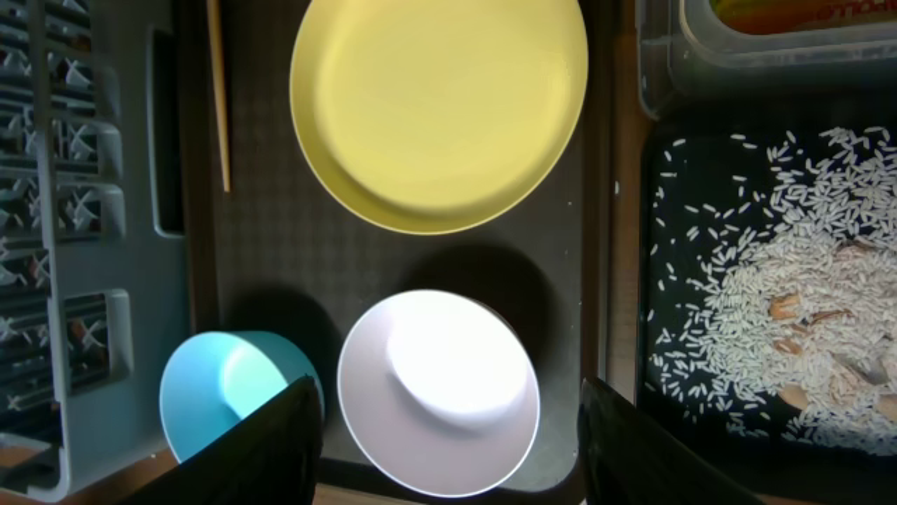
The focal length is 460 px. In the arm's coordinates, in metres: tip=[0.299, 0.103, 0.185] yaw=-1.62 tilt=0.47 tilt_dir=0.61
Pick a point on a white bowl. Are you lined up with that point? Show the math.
White bowl: at (437, 386)
Where the gripper would land: (539, 289)
Error right in the picture ≈ -0.066 m
Error up in the picture ≈ -0.067 m
Picture right, in the arm's axes = (cos(yaw), sin(yaw)) = (cos(-1.62), sin(-1.62)) = (-0.049, -0.999)
Picture up, in the arm's axes = (-sin(yaw), cos(yaw)) = (0.999, -0.049)
Move = error right · picture right + error up · picture up = -0.066 · (-0.049, -0.999) + (-0.067) · (0.999, -0.049) = (-0.064, 0.069) m
New position = tip + move = (0.299, 0.103) + (-0.064, 0.069) = (0.235, 0.172) m
Distance to move = √((-0.064)² + 0.069²) = 0.094 m
Lined up (within 0.02 m)? 0.094 ≥ 0.02, so no
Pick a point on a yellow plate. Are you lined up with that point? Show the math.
Yellow plate: at (437, 83)
Where the gripper would land: (539, 289)
Error right in the picture ≈ -0.064 m
Error up in the picture ≈ 0.127 m
Picture right, in the arm's axes = (cos(yaw), sin(yaw)) = (cos(-1.62), sin(-1.62)) = (-0.049, -0.999)
Picture up, in the arm's axes = (-sin(yaw), cos(yaw)) = (0.999, -0.049)
Move = error right · picture right + error up · picture up = -0.064 · (-0.049, -0.999) + 0.127 · (0.999, -0.049) = (0.130, 0.058) m
New position = tip + move = (0.299, 0.103) + (0.130, 0.058) = (0.429, 0.161) m
Distance to move = √(0.130² + 0.058²) = 0.142 m
Lined up (within 0.02 m)? 0.142 ≥ 0.02, so no
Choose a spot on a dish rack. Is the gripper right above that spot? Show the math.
Dish rack: at (91, 236)
Where the gripper would land: (539, 289)
Error right in the picture ≈ -0.273 m
Error up in the picture ≈ 0.032 m
Picture right, in the arm's axes = (cos(yaw), sin(yaw)) = (cos(-1.62), sin(-1.62)) = (-0.049, -0.999)
Picture up, in the arm's axes = (-sin(yaw), cos(yaw)) = (0.999, -0.049)
Move = error right · picture right + error up · picture up = -0.273 · (-0.049, -0.999) + 0.032 · (0.999, -0.049) = (0.045, 0.271) m
New position = tip + move = (0.299, 0.103) + (0.045, 0.271) = (0.344, 0.374) m
Distance to move = √(0.045² + 0.271²) = 0.275 m
Lined up (within 0.02 m)? 0.275 ≥ 0.02, so no
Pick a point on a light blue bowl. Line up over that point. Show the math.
Light blue bowl: at (229, 372)
Where the gripper would land: (539, 289)
Error right in the picture ≈ -0.236 m
Error up in the picture ≈ -0.076 m
Picture right, in the arm's axes = (cos(yaw), sin(yaw)) = (cos(-1.62), sin(-1.62)) = (-0.049, -0.999)
Picture up, in the arm's axes = (-sin(yaw), cos(yaw)) = (0.999, -0.049)
Move = error right · picture right + error up · picture up = -0.236 · (-0.049, -0.999) + (-0.076) · (0.999, -0.049) = (-0.064, 0.239) m
New position = tip + move = (0.299, 0.103) + (-0.064, 0.239) = (0.235, 0.342) m
Distance to move = √((-0.064)² + 0.239²) = 0.247 m
Lined up to begin with (within 0.02 m)? 0.247 ≥ 0.02, so no
